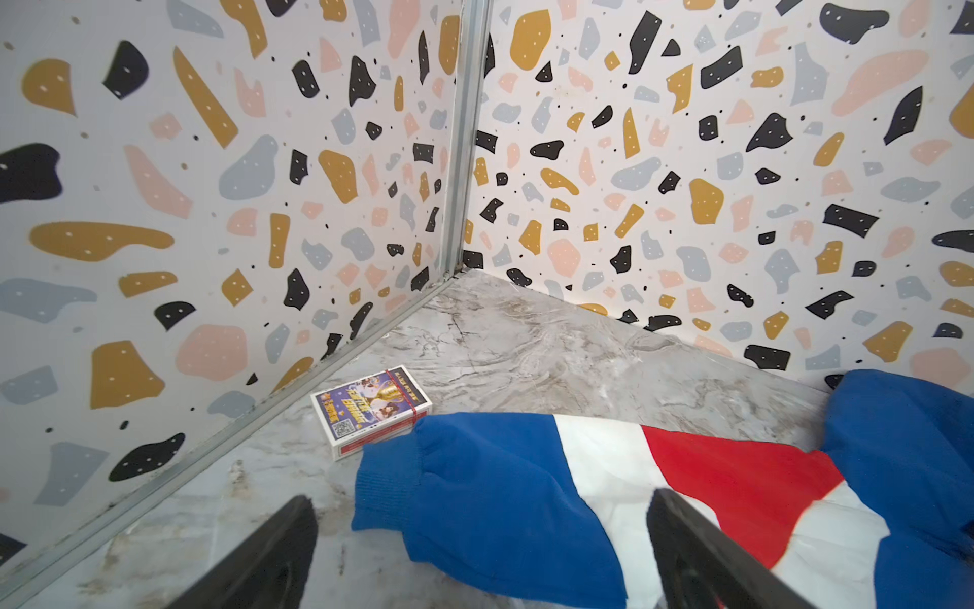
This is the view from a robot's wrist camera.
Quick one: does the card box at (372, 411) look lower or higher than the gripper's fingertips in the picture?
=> higher
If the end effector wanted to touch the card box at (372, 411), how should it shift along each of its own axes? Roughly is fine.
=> 90 mm to the left, then 106 mm down, then 166 mm forward
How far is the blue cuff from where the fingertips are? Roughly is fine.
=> 156 mm
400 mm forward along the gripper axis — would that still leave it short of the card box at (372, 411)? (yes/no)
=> no
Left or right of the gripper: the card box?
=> left
